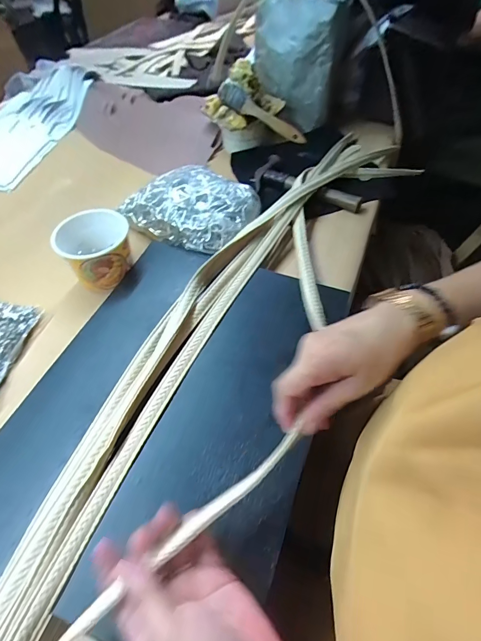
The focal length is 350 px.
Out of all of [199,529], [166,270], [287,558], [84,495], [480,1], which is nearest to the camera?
[199,529]

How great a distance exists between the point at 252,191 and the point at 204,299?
0.204 metres

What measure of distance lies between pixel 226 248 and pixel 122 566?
1.221 ft

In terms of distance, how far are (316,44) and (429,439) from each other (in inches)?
27.39

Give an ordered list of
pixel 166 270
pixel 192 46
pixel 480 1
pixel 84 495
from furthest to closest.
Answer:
pixel 192 46 > pixel 480 1 > pixel 166 270 > pixel 84 495

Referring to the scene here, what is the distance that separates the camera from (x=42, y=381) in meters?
0.433

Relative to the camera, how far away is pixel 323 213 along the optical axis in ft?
1.933

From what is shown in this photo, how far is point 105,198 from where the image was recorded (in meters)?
0.741

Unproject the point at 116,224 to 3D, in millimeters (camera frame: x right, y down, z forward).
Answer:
(-176, -136, 494)

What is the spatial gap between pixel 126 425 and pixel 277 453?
0.159 meters

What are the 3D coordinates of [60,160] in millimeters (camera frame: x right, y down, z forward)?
(-366, -326, 711)

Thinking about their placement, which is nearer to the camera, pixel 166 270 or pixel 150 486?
pixel 150 486

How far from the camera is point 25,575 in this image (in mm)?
280

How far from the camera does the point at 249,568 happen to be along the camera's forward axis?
285 mm

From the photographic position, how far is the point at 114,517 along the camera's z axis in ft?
1.013

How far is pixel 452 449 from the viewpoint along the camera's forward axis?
18.9cm

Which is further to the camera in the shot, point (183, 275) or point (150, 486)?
point (183, 275)

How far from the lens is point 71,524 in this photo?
0.301 metres

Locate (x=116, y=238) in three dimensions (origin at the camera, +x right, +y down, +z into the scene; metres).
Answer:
(-0.180, -0.120, 0.509)

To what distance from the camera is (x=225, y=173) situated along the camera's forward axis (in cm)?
68.1

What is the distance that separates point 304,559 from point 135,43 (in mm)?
1294

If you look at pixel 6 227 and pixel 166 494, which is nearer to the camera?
pixel 166 494

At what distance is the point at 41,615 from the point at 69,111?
90.3cm
